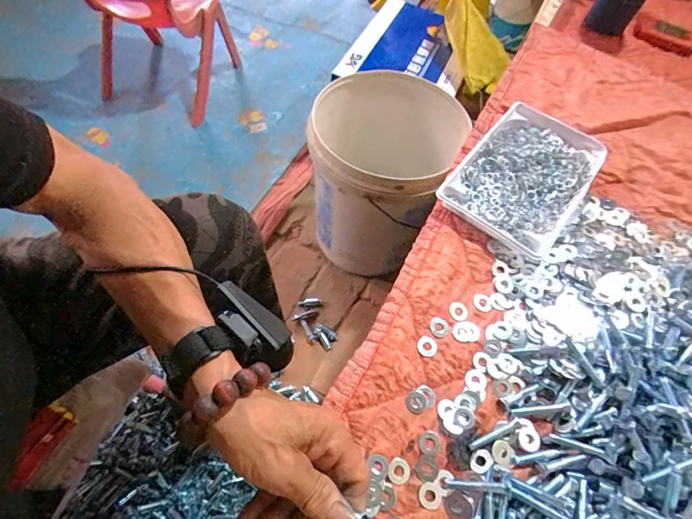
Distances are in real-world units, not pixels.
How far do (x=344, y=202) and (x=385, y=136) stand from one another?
0.241 m

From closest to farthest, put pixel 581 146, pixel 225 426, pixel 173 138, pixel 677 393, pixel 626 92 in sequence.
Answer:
pixel 225 426, pixel 677 393, pixel 581 146, pixel 626 92, pixel 173 138

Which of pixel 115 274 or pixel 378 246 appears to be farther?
pixel 378 246

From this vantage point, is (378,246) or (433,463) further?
(378,246)

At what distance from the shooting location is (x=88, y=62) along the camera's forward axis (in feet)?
3.705

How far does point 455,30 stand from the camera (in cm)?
86.7

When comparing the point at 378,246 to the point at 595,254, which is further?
the point at 378,246

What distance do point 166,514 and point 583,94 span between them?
37.40 inches

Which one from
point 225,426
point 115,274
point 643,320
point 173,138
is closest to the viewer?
point 225,426

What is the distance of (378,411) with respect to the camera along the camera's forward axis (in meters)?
0.398

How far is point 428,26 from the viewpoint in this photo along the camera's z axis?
3.173 ft

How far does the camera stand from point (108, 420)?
0.534m

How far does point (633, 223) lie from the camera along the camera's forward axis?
519 millimetres

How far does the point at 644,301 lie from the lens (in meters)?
0.436

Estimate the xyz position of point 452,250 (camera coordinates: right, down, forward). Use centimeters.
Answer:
(13.2, -1.1, 49.3)

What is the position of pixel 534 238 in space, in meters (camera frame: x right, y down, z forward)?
(0.230, -0.026, 0.487)

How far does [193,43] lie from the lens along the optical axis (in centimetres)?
119.3

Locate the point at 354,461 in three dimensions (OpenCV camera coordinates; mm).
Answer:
(6, 148, 291)

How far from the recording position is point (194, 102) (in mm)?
1129

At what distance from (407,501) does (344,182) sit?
1.612 ft

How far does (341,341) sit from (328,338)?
0.100ft

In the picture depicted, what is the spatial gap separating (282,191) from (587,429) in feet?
2.882

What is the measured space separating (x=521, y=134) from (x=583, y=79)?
16.1 centimetres
